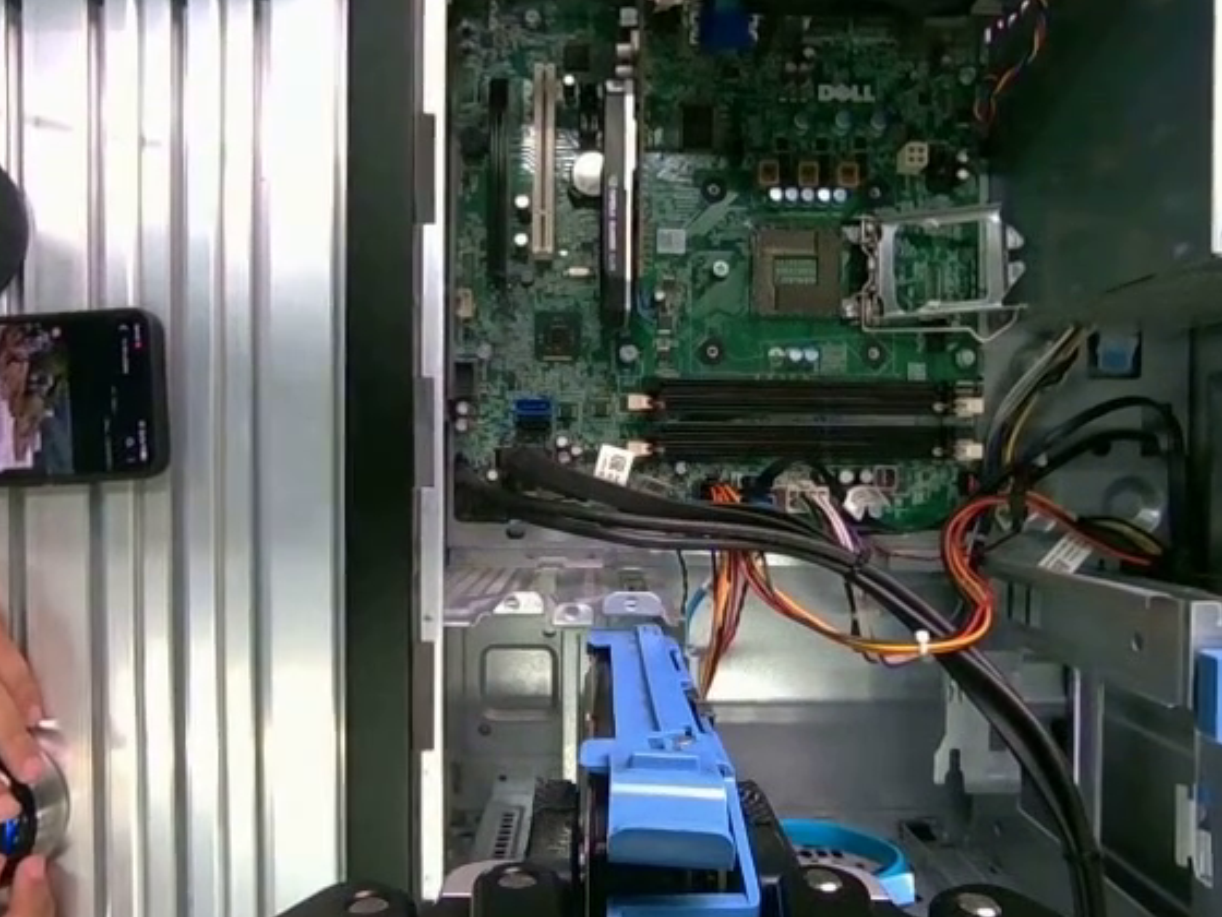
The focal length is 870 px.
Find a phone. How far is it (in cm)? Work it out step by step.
Position in the image: (44, 398)
Edges: (28, 315), (36, 483)
Apparent size = sqrt((36 - 28)^2 + (483 - 315)^2) = 168 px
True size: about 7.9 cm
Depth = focal length * true size / apparent size = 870 * 7.9 / 168 = 40.9 cm
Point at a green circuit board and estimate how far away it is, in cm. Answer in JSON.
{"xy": [767, 147], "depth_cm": 39.8}
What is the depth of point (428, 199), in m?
0.247
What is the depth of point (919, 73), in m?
0.397
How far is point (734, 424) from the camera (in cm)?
39.4
